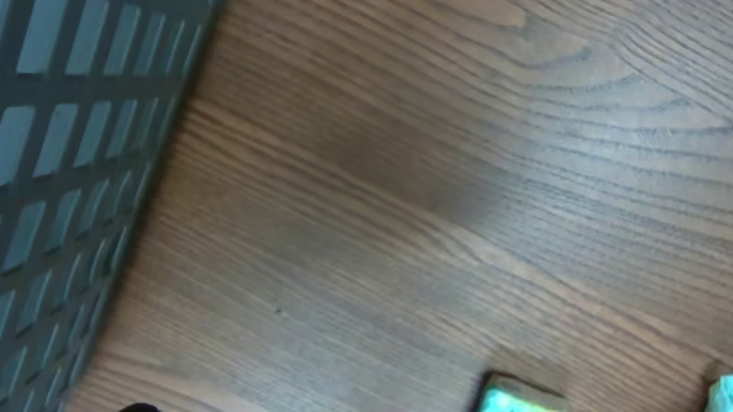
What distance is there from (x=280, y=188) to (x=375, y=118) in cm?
6.8

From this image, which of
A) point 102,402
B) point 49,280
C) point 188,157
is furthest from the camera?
point 102,402

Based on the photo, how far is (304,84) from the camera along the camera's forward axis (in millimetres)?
333

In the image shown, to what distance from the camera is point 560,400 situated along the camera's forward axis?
33.9 cm

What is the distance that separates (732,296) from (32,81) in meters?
0.352

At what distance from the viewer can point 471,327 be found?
343 mm

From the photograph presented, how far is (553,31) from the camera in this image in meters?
0.307

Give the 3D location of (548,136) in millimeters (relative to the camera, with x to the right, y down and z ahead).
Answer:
(102, -39, 317)

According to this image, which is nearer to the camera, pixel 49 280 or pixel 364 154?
pixel 49 280

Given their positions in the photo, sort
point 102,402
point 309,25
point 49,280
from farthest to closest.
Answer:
point 102,402 → point 309,25 → point 49,280

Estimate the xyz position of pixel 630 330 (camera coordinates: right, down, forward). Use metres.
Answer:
(0.159, 0.075, 0.329)

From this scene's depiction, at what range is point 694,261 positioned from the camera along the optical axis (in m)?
0.316

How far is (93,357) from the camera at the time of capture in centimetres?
38.4

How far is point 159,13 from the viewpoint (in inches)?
9.50

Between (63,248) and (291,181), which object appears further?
(291,181)

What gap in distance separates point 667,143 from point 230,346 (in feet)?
0.940

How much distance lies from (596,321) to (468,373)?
3.33 inches

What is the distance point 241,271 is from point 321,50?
0.450 feet

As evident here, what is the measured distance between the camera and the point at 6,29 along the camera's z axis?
16.3 cm

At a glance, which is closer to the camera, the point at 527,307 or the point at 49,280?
the point at 49,280

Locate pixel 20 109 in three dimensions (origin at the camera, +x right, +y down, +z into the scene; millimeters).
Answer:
(-98, -27, 182)

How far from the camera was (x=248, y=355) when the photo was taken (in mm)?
368

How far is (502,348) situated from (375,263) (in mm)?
93
